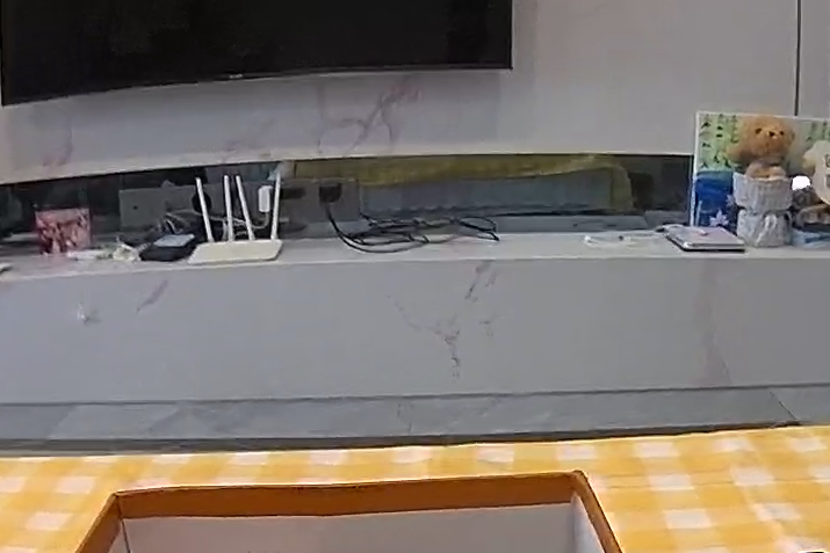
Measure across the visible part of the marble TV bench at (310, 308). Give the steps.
Real span ≈ 34.7 cm
Edges: (309, 240), (312, 399)
Apparent span = √((312 - 309)² + (399 - 240)²) = 159 px
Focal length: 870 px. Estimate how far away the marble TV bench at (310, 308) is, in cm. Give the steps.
Depth = focal length × real span / apparent span = 870 × 34.7 / 159 = 189.9 cm
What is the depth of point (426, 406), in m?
1.827
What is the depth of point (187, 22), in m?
1.712
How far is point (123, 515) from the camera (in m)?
0.352
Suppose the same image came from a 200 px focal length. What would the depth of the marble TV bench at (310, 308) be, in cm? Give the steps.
Depth = focal length × real span / apparent span = 200 × 34.7 / 159 = 43.6 cm
